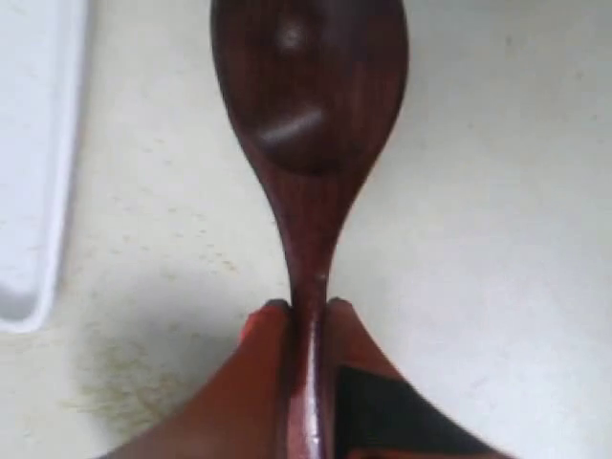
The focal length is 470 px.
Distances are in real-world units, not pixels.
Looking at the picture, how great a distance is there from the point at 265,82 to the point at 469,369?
0.13 meters

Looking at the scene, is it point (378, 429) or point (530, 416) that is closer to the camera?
point (378, 429)

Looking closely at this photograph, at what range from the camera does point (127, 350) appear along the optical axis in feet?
0.76

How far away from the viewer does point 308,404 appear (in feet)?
0.36

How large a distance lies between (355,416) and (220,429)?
0.76 inches

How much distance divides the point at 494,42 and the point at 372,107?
63 mm

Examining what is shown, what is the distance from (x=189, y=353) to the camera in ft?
0.72

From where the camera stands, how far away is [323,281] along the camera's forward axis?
109mm

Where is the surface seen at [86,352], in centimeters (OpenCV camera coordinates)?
(-11.2, 7.4, 24.3)

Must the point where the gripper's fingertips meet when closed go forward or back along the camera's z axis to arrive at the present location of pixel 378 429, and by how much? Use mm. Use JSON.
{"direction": "back", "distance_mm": 54}

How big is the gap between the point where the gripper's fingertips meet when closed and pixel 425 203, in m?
0.07

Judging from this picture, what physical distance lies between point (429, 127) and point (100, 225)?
5.96 inches

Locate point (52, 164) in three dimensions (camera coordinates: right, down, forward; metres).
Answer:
(-0.113, -0.019, 0.212)

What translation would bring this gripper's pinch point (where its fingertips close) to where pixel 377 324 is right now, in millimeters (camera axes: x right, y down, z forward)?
(26, 13, 61)

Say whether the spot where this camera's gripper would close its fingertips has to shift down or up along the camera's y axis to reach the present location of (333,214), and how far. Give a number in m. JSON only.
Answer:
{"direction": "up", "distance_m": 0.030}

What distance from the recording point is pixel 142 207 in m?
0.20

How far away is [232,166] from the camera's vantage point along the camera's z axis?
0.604 feet

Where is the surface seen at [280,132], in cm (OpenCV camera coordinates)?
(-0.5, -1.7, 10.3)

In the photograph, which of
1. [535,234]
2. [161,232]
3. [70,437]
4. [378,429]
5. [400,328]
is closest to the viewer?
[378,429]

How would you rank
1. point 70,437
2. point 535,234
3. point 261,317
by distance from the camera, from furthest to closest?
point 70,437
point 535,234
point 261,317

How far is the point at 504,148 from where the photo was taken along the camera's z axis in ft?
0.49

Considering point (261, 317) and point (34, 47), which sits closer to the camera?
point (261, 317)

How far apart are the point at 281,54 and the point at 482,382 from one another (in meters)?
0.14

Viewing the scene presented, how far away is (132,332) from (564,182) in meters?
0.19

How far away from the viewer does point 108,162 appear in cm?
20.4

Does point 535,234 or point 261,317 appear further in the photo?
point 535,234

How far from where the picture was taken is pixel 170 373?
22.6cm
